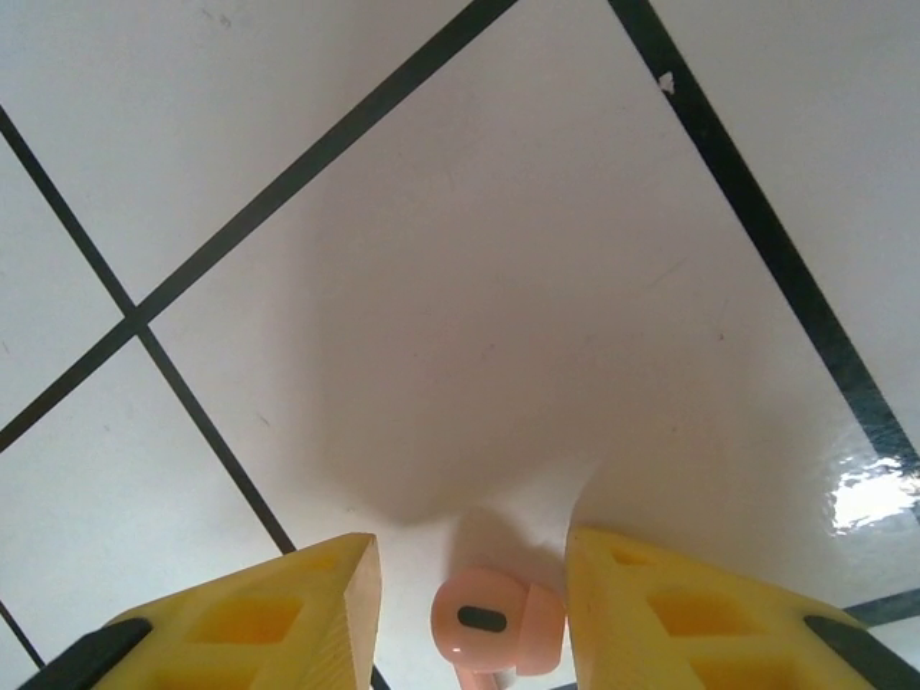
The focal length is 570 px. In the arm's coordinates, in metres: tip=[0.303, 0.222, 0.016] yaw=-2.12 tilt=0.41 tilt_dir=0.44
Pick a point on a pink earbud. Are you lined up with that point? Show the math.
Pink earbud: at (496, 624)
Spot straight below the gripper: (479, 548)
Offset right in the image ≈ 0.005 m
Offset up in the image ≈ -0.011 m
Image right, in the arm's axes = (cos(yaw), sin(yaw)) = (cos(-2.12), sin(-2.12)) = (-0.522, -0.853)
Image up, in the arm's axes = (-sin(yaw), cos(yaw)) = (0.853, -0.522)
Move = offset right · image right + offset up · image up = 0.005 · (-0.522, -0.853) + (-0.011) · (0.853, -0.522) = (-0.012, 0.001) m
Target = tip + move = (0.303, 0.222) + (-0.012, 0.001) = (0.291, 0.223) m
Distance to move = √((-0.012)² + 0.001²) = 0.012 m
Lined up (within 0.02 m)? 0.012 < 0.02, so yes
